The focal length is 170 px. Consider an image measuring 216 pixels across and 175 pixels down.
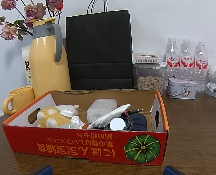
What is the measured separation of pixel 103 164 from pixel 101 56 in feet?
1.456

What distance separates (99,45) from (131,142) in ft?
1.492

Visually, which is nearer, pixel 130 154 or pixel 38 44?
pixel 130 154

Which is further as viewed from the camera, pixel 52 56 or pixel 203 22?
pixel 203 22

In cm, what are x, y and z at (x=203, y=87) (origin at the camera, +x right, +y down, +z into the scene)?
(39.9, -1.9, 63.8)

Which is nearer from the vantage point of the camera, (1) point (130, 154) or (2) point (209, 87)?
(1) point (130, 154)

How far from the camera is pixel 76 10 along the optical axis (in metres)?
0.711

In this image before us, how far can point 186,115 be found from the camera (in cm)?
45.3

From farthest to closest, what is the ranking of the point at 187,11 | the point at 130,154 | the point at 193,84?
1. the point at 187,11
2. the point at 193,84
3. the point at 130,154

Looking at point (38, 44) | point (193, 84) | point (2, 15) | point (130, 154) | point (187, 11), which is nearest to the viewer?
point (130, 154)

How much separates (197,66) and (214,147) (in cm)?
41.3

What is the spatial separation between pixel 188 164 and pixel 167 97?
0.372 meters

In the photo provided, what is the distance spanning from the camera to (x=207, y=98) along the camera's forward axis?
60.0 centimetres

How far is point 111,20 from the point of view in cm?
59.3

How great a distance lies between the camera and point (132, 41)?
2.319 ft

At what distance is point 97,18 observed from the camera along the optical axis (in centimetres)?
60.7

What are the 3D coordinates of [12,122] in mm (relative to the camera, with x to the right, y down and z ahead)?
(-214, 69, 331)

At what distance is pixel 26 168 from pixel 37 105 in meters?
0.199

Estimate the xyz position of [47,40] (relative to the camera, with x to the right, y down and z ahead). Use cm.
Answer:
(-19.5, -16.3, 52.3)

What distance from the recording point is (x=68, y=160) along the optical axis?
0.289 m

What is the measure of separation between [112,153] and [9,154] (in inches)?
9.39

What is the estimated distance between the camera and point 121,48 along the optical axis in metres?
0.607

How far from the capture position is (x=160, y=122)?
1.005ft
